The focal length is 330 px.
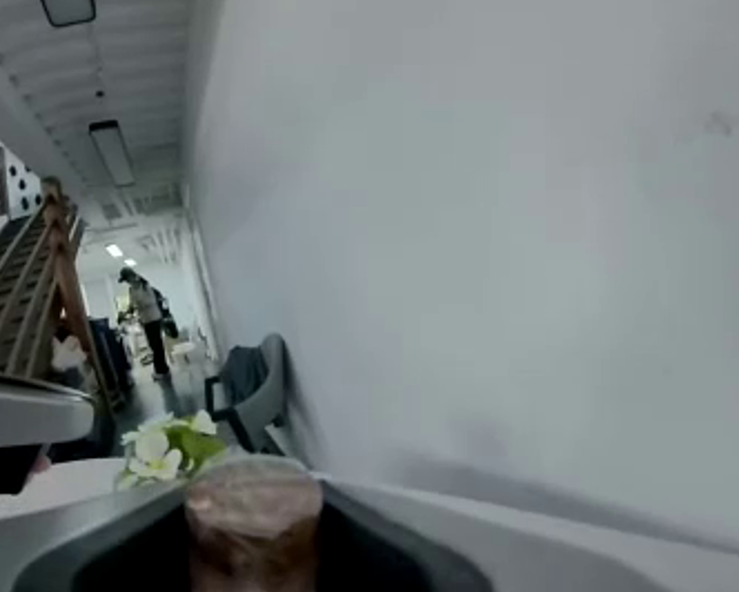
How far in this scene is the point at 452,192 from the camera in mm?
441

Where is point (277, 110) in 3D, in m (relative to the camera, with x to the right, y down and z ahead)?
(-0.224, -0.508, 0.826)

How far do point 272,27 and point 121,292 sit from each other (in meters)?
5.141

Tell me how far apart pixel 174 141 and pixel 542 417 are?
3573 millimetres

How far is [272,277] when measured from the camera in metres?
1.185

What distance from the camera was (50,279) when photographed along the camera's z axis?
71.89 inches

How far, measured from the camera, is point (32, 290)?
4.878 feet

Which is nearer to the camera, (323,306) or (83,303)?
(323,306)

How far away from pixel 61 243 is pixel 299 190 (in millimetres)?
2678

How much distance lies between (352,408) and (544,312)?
0.577 meters

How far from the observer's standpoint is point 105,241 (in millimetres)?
4108

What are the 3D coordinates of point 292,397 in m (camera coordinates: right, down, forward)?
(-0.294, 0.407, 1.281)

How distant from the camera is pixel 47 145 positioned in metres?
1.750

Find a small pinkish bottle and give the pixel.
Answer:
(254, 553)

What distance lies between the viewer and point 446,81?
0.398 meters

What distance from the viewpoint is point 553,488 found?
14.56 inches

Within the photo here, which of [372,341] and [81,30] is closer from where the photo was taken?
[372,341]

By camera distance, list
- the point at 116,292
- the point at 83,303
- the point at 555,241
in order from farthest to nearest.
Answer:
the point at 116,292, the point at 83,303, the point at 555,241
